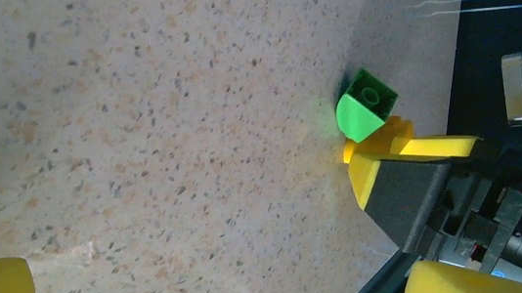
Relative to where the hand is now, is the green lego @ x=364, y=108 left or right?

right

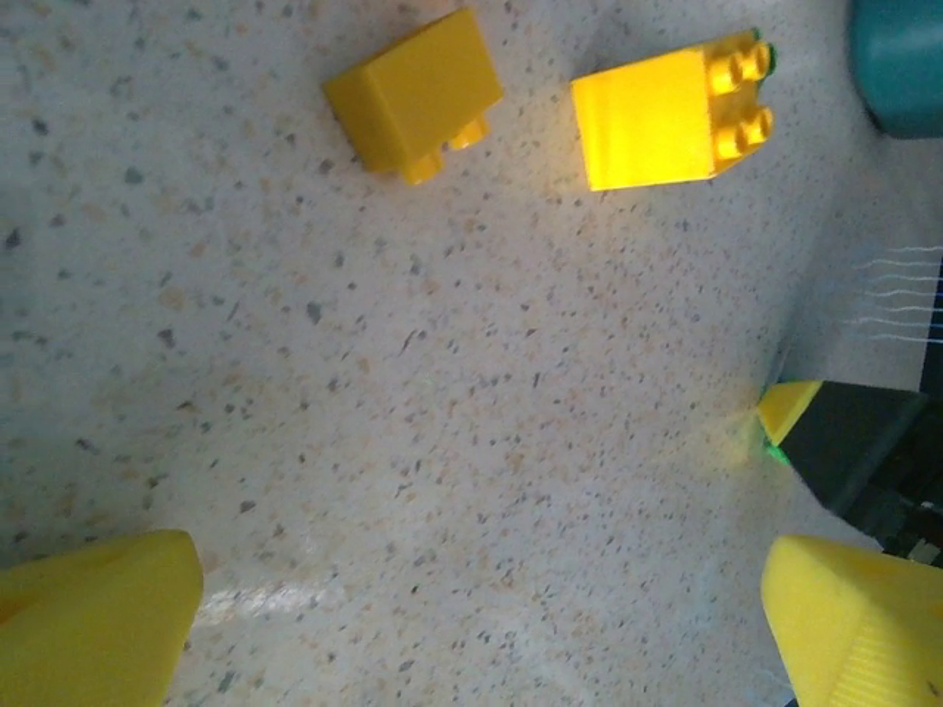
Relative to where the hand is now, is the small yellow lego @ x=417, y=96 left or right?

left

